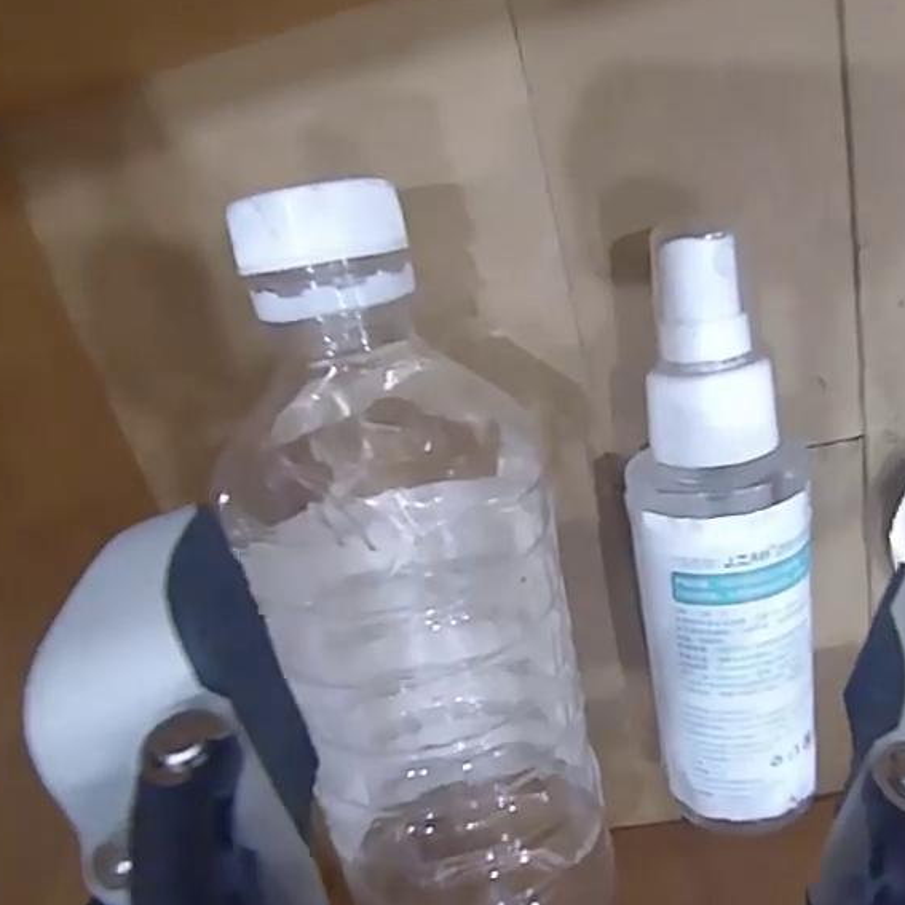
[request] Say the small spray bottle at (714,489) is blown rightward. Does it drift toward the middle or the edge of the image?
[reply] the edge
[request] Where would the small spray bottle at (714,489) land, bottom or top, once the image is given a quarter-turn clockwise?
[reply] bottom
